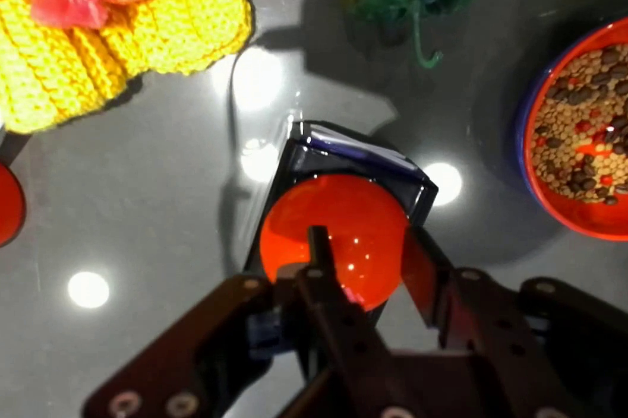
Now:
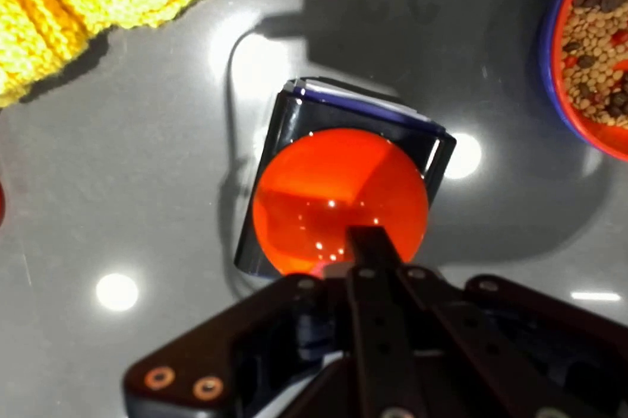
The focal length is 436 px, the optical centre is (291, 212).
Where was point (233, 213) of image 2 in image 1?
[234, 241]
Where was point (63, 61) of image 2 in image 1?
[105, 100]
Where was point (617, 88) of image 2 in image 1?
[577, 168]
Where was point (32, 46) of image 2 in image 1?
[82, 87]
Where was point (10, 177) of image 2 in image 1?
[35, 191]
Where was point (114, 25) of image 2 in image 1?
[150, 69]
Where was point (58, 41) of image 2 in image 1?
[103, 83]
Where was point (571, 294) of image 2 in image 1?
hidden
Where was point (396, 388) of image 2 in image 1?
on the gripper
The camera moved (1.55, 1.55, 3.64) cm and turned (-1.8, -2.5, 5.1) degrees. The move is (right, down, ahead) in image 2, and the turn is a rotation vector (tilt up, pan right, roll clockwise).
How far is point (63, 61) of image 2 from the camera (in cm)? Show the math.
Match in image 1: (105, 100)
Lens distortion: small
With the camera's turn undone = (105, 100) rotated by (1.8, 2.5, -5.1) degrees = (116, 103)
Shift in x = 116 - 63 = 53 px
Pixels from centre = 116 - 291 = -175 px
Depth = (focal length * move right - pixels from centre * move ahead) / shift = (436 * 1.55 - (-175) * 3.64) / 53 = (675.8 - (-637)) / 53 = 1312.8 / 53 = 24.8 cm
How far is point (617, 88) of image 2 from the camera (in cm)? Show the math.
Match in image 1: (577, 168)
Lens distortion: small
With the camera's turn undone = (577, 168) rotated by (1.8, 2.5, -5.1) degrees = (601, 126)
Shift in y = 126 - 88 = 38 px
Pixels from centre = 126 - 212 = -86 px
Depth = (focal length * move down - pixels from centre * move ahead) / shift = (436 * 1.55 - (-86) * 3.64) / 38 = (675.8 - (-313.04)) / 38 = 988.84 / 38 = 26.0 cm
